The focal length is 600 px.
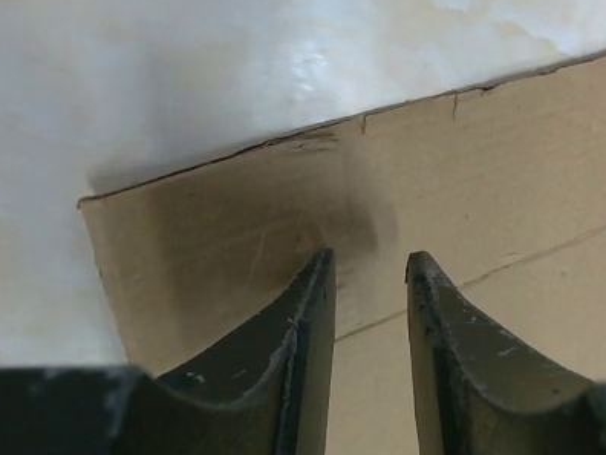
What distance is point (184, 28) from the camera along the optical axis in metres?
0.123

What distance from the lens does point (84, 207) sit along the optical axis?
0.128 m

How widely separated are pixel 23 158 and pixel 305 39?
6.2 cm

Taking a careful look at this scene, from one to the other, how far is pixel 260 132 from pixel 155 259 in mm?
36

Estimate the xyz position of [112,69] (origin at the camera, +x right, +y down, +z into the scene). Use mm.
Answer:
(-37, -31, 121)

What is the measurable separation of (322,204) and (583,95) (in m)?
0.088

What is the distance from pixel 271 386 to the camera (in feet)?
0.245

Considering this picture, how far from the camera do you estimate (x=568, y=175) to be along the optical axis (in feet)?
0.580

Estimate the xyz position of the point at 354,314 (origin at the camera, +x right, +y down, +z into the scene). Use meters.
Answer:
(0.014, 0.024, 0.164)

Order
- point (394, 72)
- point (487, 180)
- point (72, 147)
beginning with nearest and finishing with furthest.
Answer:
1. point (72, 147)
2. point (394, 72)
3. point (487, 180)

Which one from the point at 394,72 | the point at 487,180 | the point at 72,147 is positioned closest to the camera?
the point at 72,147

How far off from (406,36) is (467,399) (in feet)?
0.334

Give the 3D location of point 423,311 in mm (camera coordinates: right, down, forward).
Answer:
(22, 15, 108)

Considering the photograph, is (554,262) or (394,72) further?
(554,262)

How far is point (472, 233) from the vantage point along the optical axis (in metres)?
0.170

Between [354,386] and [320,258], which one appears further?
[354,386]

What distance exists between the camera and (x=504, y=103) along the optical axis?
0.521 ft

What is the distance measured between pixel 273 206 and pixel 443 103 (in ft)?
0.170

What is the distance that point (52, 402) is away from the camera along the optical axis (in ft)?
0.118

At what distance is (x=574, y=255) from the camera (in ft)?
0.625

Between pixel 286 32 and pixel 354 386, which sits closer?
pixel 286 32

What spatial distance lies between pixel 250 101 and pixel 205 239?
0.033 meters

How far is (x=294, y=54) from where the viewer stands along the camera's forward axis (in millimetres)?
133
